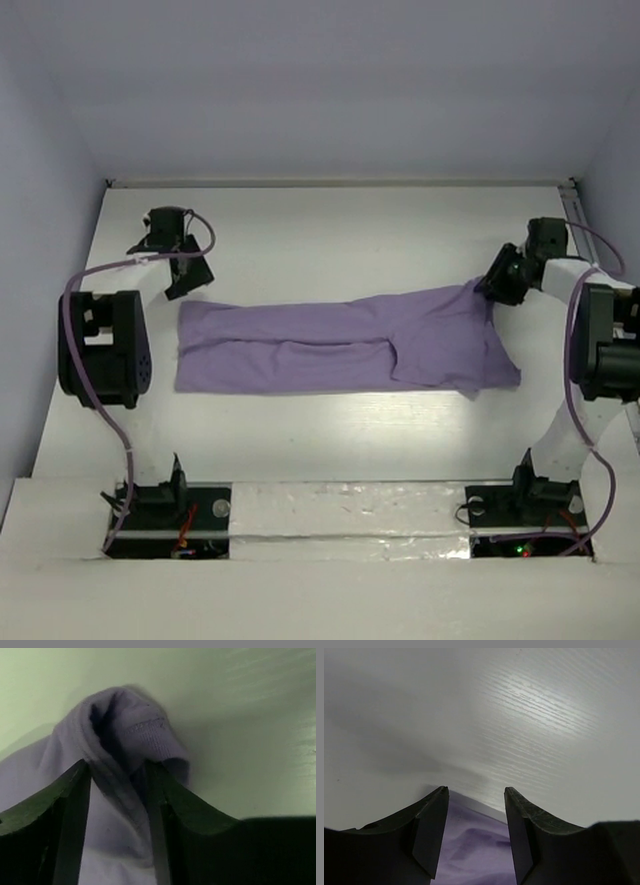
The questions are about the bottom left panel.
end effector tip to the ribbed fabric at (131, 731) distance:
20 millimeters
